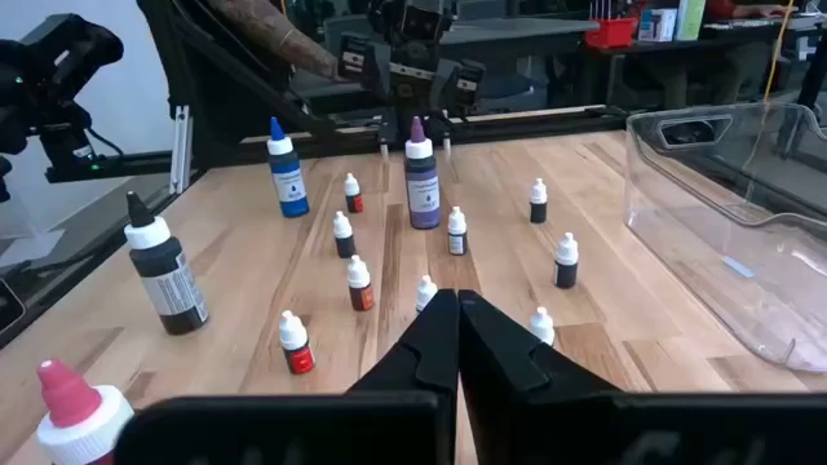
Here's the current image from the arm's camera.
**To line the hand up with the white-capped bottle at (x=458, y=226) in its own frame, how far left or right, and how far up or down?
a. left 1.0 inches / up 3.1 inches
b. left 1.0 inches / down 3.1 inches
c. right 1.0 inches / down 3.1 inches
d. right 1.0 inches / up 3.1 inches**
c.

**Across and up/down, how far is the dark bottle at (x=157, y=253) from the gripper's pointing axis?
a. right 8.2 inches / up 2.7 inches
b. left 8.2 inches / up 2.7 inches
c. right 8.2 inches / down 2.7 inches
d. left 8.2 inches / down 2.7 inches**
d.

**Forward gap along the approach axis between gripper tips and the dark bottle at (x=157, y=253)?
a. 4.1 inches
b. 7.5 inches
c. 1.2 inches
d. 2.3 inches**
b.

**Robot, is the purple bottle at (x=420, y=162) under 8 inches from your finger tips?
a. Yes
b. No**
b.

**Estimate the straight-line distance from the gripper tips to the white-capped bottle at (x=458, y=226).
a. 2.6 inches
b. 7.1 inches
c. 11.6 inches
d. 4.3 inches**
c.

